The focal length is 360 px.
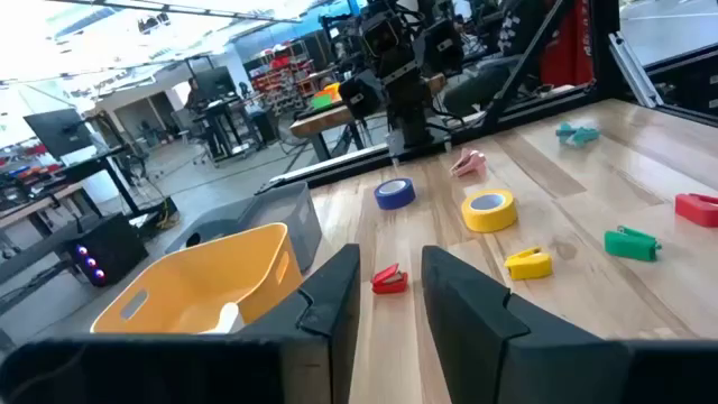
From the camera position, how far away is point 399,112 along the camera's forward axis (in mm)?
713

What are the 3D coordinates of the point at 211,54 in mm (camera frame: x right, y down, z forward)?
(-1975, -1985, 4753)

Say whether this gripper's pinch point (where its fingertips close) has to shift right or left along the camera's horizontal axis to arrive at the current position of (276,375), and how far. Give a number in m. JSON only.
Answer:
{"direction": "left", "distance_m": 0.019}

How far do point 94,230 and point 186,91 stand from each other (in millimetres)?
2491

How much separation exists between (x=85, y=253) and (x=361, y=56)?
3314 mm

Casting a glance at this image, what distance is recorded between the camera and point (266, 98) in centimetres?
489.3

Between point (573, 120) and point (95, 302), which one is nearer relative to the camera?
point (573, 120)

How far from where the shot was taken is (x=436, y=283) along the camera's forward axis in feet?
0.295

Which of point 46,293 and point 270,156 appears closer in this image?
point 46,293

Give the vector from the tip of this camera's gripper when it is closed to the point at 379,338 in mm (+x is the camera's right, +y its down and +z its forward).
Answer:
(7, 104, 225)

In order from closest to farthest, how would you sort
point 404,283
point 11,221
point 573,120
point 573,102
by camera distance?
point 404,283
point 573,120
point 573,102
point 11,221

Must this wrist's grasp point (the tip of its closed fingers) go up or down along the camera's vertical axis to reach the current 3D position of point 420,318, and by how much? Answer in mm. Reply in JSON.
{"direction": "down", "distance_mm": 87}

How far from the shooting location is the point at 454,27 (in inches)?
20.36

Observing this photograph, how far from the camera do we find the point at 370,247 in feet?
1.606

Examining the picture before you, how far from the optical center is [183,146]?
4.953 m

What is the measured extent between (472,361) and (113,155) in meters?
4.455

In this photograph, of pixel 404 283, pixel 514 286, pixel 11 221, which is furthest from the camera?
pixel 11 221

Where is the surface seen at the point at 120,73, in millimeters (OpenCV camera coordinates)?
(-2984, -1631, 4453)

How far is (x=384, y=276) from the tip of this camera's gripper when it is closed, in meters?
0.286

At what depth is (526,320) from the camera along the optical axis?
0.062 meters

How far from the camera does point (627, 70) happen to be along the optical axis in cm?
62.2

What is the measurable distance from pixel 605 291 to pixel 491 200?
0.171 m

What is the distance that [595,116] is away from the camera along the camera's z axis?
62.4 centimetres

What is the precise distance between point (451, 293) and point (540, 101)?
0.765m

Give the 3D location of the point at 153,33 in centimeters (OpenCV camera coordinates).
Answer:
(-259.7, -214.5, 448.2)

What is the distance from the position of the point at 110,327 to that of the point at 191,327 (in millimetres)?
88

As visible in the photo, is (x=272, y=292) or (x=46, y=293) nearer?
(x=272, y=292)
